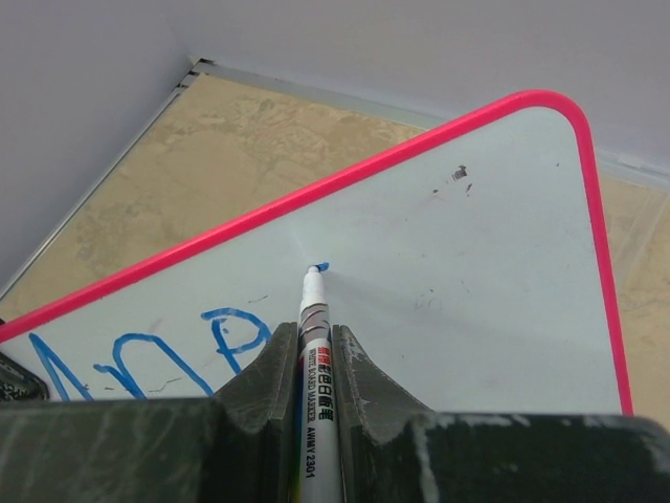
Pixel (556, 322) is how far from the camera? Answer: The camera is 21.4cm from pixel (556, 322).
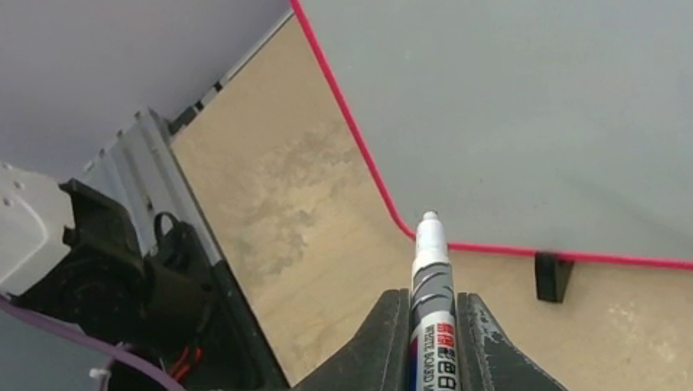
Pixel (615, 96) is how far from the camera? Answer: The camera is 26.2cm from pixel (615, 96).
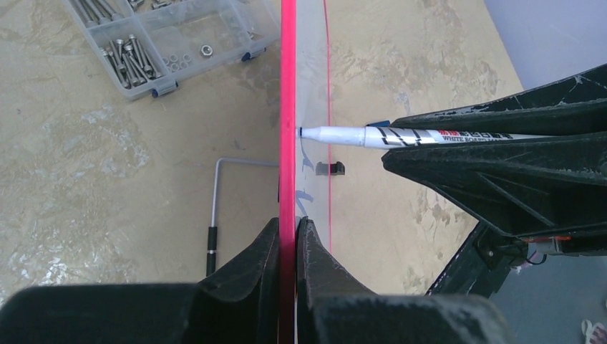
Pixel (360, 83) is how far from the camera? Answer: The camera is 47.6cm from pixel (360, 83).
